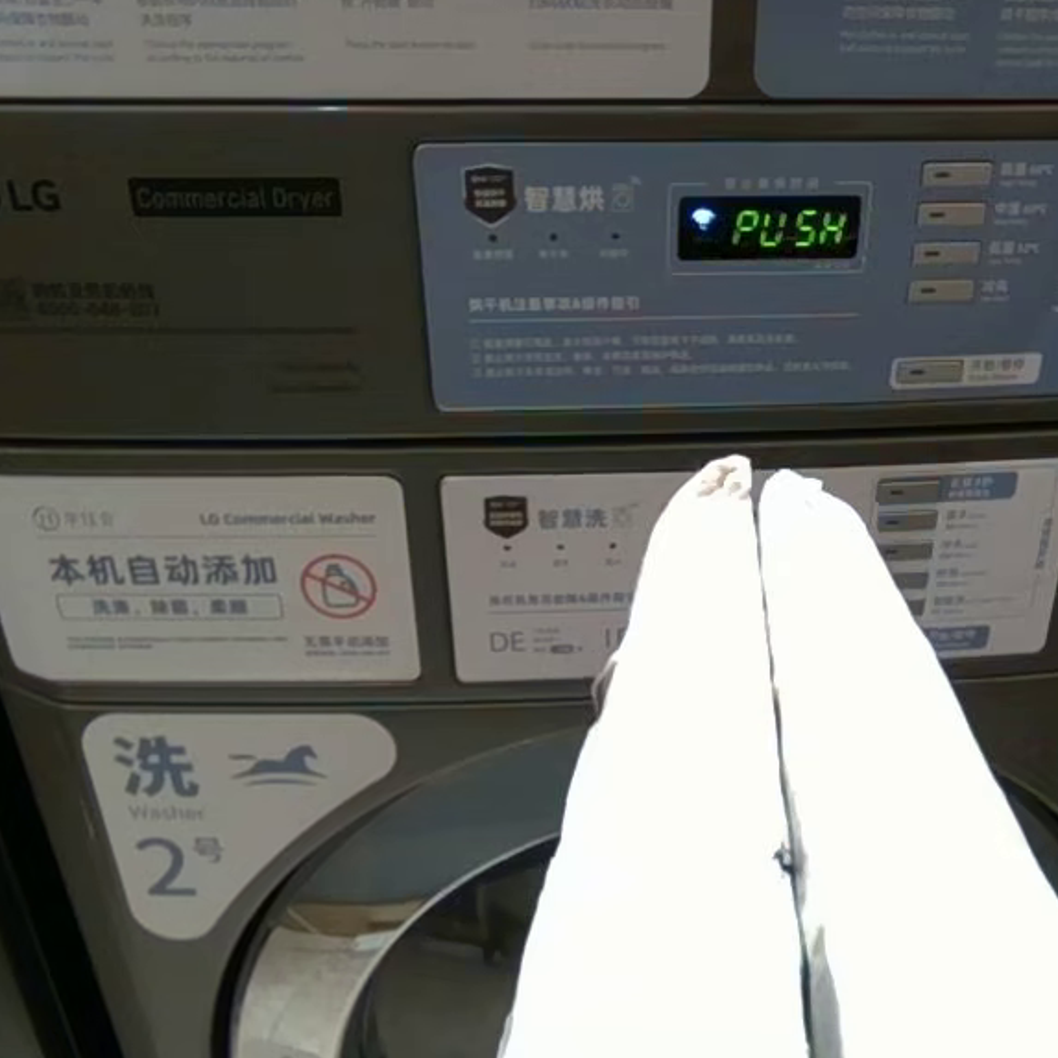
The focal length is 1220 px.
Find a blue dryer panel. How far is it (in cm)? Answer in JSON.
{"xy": [756, 270], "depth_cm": 47.0}
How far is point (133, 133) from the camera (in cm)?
43.0
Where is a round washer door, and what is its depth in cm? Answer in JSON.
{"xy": [421, 1003], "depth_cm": 69.3}
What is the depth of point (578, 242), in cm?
45.9
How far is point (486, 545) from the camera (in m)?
0.525
